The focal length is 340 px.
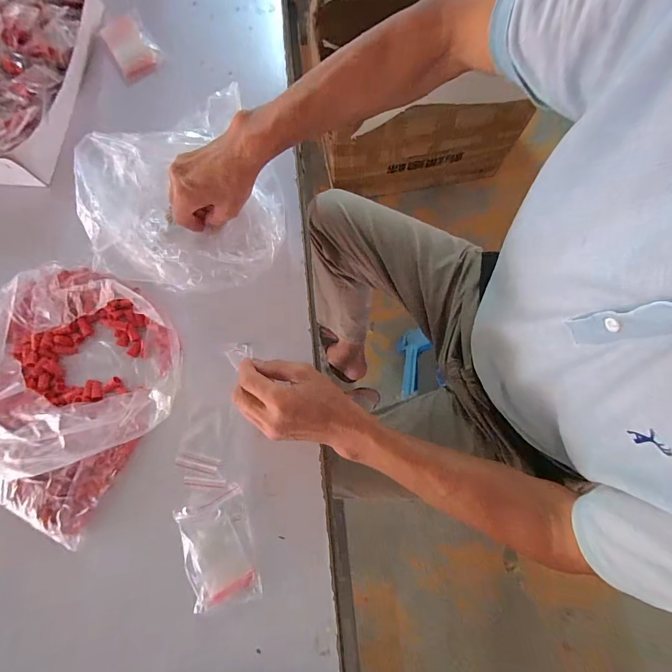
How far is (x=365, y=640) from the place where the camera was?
1.01 metres

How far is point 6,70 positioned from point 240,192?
0.41 m

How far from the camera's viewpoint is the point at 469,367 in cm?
48.8

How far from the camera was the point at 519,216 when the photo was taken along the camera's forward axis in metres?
0.35

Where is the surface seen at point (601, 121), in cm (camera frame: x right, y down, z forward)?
(19.1, -15.4, 24.6)

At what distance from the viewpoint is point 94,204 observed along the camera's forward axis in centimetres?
37.3

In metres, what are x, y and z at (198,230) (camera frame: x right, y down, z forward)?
(-0.180, -0.138, 0.448)

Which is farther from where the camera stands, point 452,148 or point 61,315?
point 452,148

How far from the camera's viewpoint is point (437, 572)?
115.7cm

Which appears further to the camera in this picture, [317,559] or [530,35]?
[317,559]

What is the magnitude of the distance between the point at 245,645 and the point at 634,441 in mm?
413

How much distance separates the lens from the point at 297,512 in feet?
1.24

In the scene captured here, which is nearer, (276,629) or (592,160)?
(592,160)

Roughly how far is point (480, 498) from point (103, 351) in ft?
1.52

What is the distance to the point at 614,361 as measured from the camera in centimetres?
25.4

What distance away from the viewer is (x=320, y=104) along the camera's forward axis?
35.2 cm

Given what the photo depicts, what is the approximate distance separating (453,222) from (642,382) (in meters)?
1.34

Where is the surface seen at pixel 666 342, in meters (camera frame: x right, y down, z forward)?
(0.203, 0.004, 0.211)

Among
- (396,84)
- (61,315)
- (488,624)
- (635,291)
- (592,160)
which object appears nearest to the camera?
(635,291)

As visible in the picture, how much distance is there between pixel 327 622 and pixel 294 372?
0.26 m

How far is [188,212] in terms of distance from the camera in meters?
0.40

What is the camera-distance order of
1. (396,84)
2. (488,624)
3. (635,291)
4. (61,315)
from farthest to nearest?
(488,624) → (61,315) → (396,84) → (635,291)

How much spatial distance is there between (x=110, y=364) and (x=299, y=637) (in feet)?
1.24
